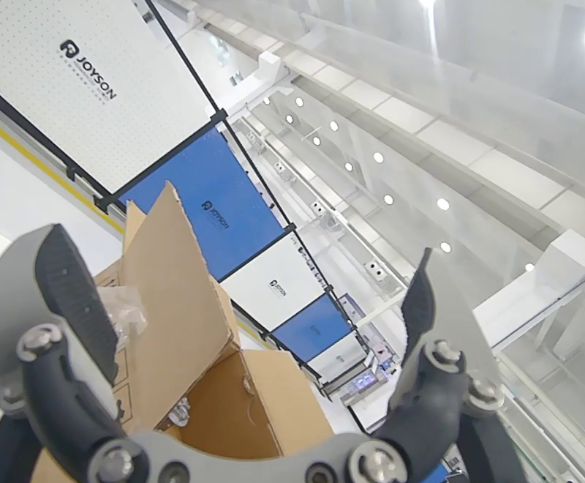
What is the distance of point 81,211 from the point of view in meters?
2.134

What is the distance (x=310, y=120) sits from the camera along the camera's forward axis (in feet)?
28.687

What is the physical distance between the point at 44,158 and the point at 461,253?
7.757 meters

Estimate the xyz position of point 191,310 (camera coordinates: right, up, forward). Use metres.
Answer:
(-0.088, -0.061, 0.301)

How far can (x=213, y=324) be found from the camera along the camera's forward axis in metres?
0.278

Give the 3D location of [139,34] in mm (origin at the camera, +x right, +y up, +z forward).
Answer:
(-913, 1247, 1945)

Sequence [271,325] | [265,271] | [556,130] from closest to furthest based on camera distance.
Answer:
1. [265,271]
2. [271,325]
3. [556,130]

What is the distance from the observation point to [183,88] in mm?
2278

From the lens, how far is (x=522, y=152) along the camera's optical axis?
6.203m

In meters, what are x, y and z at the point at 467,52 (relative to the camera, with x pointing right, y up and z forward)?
(2.846, 3.085, 5.871)

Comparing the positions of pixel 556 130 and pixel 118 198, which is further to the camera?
pixel 556 130

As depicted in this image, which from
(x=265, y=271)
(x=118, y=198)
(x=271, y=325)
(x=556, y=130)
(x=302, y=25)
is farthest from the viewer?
(x=302, y=25)

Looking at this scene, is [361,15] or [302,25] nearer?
[361,15]

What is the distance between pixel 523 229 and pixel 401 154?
2587 millimetres

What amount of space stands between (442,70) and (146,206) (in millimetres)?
5984

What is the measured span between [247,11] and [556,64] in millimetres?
6896

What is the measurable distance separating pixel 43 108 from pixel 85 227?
2.514 feet

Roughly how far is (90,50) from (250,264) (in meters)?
2.424

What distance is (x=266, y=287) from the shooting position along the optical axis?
13.385 ft

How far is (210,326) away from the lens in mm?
278

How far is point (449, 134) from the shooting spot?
679.9 centimetres

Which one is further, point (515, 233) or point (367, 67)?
point (367, 67)

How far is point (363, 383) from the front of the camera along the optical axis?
21.060 ft
